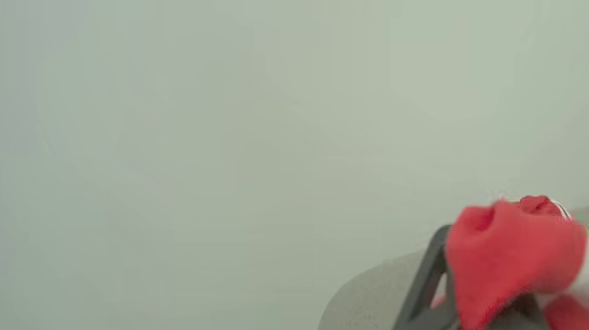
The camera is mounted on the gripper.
Operator: Check whether the distance from the camera to pixel 390,207 is below 2 meters. True or false?
Robot: true
Operator: How far is pixel 327,167 from me, looking through this camera in metres?
Robot: 0.828 meters
Operator: What's the straight distance from pixel 327,167 over to pixel 233,256 in metres?
Robot: 0.208 meters
